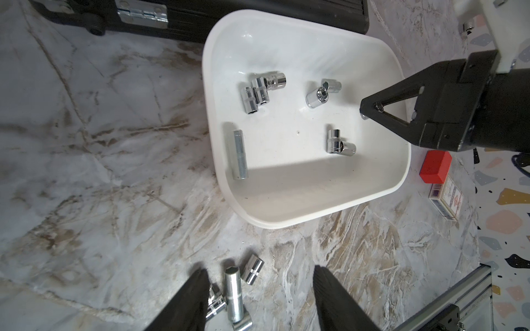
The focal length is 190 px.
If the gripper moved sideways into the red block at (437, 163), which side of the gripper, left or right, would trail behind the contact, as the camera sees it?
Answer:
left
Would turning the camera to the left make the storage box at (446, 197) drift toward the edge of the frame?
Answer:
yes
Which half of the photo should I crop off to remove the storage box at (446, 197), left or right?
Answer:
right
